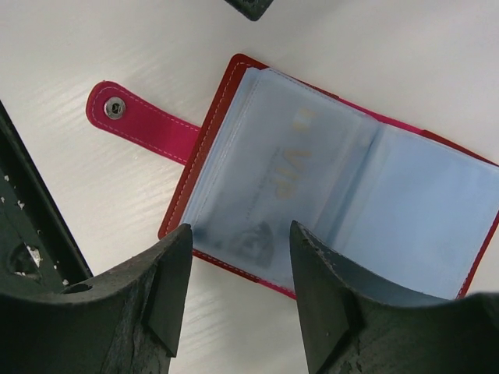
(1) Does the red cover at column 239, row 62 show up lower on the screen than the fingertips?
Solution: no
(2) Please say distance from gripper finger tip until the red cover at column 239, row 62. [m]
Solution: 0.085
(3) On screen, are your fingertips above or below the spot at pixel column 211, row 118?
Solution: below
